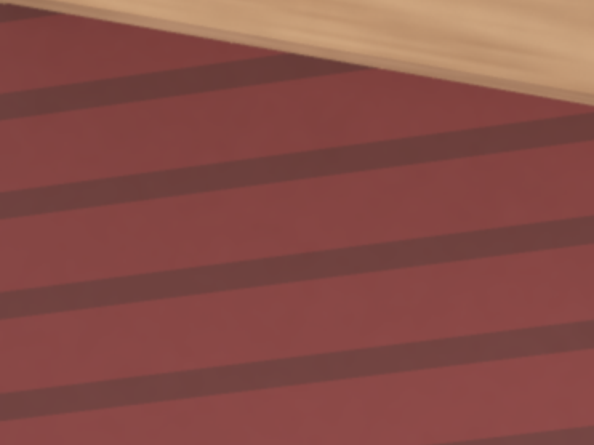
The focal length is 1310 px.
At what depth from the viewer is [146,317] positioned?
0.479m

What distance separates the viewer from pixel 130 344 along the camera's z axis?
47.8 cm

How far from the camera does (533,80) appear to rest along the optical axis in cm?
45.3

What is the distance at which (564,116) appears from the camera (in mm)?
465

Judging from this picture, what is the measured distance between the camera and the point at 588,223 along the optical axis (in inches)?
18.05
